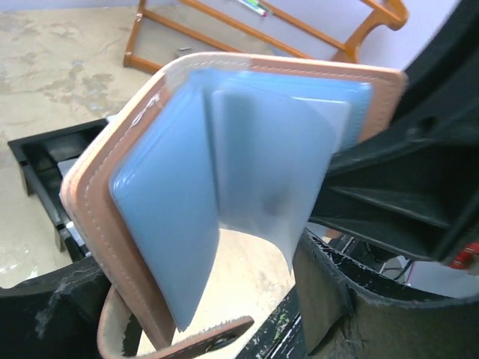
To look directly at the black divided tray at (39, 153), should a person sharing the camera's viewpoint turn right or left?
left
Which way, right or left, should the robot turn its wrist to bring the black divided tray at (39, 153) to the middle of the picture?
left
